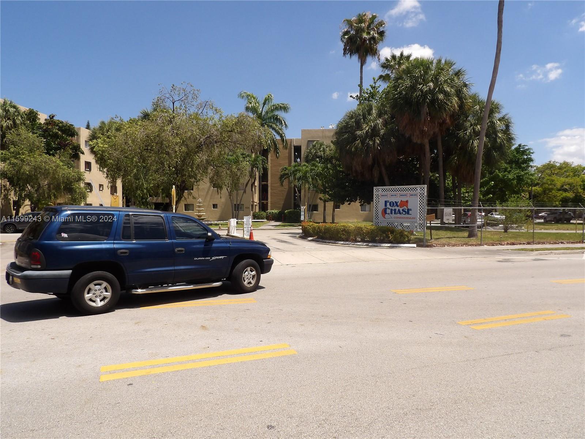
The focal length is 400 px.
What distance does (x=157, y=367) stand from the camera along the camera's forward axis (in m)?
4.43

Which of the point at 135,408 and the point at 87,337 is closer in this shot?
the point at 135,408

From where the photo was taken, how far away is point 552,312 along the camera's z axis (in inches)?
280

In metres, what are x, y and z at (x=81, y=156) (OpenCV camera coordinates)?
(-22.79, -6.82, 43.31)

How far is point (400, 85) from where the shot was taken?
24.4 meters

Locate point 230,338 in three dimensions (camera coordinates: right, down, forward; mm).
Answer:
(-844, 1606, 5422)

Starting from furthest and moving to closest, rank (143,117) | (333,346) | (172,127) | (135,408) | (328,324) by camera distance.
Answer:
1. (143,117)
2. (172,127)
3. (328,324)
4. (333,346)
5. (135,408)

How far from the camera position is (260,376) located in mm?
4184

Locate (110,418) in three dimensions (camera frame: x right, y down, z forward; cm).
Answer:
(-153, 167, 338)

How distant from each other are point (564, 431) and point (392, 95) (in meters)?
23.9

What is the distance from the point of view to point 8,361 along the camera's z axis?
4.59 meters

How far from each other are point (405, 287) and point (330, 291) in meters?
1.84

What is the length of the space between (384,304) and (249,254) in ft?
9.43

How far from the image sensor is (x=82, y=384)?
401cm

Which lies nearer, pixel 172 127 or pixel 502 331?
pixel 502 331

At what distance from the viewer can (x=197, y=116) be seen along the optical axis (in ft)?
78.2

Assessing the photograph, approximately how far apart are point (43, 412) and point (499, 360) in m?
4.78

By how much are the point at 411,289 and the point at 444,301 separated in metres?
1.32

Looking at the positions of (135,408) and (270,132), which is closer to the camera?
(135,408)

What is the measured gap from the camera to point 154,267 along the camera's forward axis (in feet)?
23.0

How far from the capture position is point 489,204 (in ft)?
131

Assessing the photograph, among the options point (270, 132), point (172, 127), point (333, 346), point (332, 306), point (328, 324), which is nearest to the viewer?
point (333, 346)

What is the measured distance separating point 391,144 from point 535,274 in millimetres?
16885
